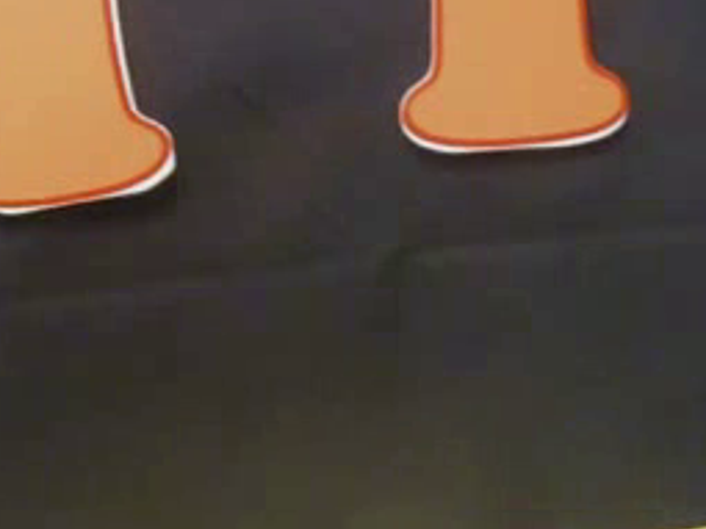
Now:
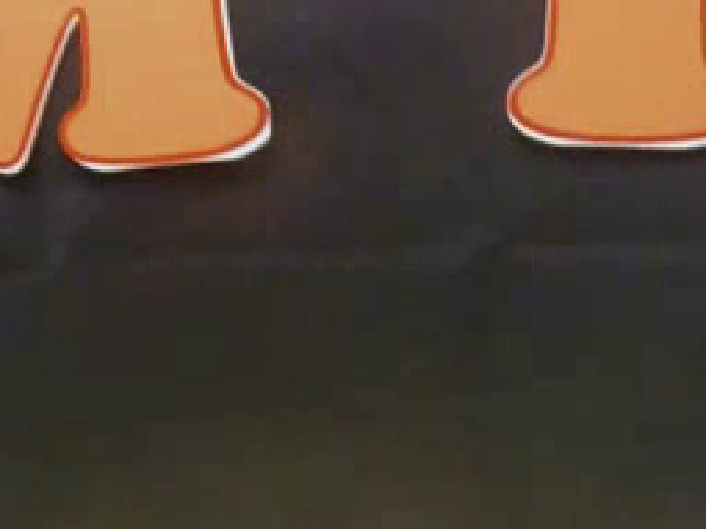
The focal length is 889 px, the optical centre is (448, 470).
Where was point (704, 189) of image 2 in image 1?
[596, 183]
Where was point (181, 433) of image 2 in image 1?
[111, 464]
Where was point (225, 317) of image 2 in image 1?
[143, 346]
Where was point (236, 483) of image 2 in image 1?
[170, 507]
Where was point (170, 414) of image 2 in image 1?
[98, 446]
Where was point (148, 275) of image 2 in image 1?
[63, 312]
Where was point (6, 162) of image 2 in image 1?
out of view
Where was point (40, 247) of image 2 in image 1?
out of view
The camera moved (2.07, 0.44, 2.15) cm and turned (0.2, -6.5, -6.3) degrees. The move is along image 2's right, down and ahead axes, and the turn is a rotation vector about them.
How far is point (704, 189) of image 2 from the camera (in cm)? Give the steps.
Same point in image 1: (596, 183)
Lens distortion: too large to triangulate
Depth ≈ 56.8 cm
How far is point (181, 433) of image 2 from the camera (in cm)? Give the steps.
Same point in image 1: (111, 464)
Lens distortion: too large to triangulate
Depth ≈ 66.6 cm
